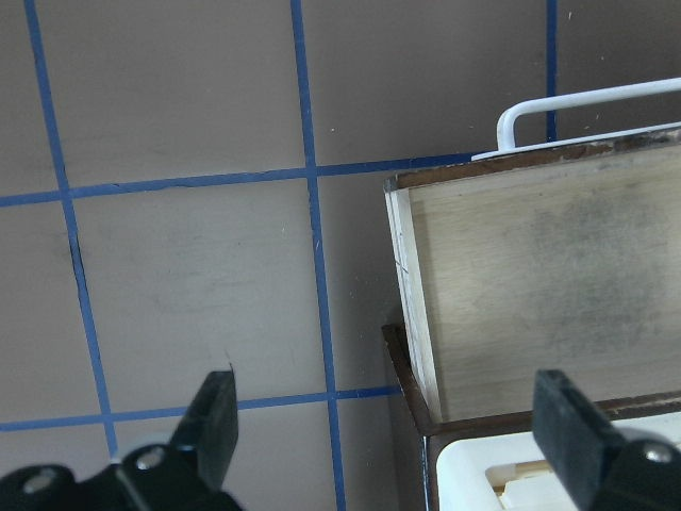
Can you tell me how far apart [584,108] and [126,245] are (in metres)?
0.471

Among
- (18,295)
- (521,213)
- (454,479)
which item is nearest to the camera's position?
(454,479)

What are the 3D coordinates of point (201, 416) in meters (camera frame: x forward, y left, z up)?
(0.117, 0.035, -0.038)

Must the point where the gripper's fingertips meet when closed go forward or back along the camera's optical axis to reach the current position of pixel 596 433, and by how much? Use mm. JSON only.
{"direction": "back", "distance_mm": 52}

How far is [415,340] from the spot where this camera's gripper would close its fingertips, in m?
0.223

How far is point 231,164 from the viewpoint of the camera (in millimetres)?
481

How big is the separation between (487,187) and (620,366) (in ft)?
0.596

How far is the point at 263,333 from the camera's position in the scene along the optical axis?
0.514 m

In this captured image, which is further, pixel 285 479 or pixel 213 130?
pixel 285 479

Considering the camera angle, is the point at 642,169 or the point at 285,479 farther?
the point at 285,479

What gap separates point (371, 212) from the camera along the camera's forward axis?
1.629 feet

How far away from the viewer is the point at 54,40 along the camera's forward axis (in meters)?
0.453

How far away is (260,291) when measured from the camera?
50.6 cm

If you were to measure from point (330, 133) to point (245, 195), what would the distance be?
0.336 feet

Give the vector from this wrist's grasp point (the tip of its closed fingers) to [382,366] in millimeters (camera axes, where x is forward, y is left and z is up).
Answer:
(368, -24, -80)

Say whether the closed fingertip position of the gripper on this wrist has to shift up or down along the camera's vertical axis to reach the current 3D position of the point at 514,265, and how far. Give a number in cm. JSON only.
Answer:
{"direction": "up", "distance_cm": 3.0}

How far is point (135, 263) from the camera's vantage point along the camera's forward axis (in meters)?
0.495

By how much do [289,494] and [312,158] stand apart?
36.7 centimetres

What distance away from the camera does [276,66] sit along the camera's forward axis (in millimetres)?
466

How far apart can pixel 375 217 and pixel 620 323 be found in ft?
0.770

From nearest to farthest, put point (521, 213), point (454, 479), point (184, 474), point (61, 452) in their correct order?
point (184, 474)
point (454, 479)
point (521, 213)
point (61, 452)

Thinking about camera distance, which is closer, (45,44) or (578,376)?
(578,376)

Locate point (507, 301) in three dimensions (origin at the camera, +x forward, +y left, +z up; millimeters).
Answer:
(390, -124, -37)

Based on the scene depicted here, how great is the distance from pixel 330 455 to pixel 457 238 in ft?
0.984

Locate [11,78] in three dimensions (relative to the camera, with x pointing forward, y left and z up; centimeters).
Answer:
(45.7, 31.2, 16.3)

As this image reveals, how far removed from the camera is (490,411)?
0.400 metres

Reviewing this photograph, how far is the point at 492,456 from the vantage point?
11.45 inches
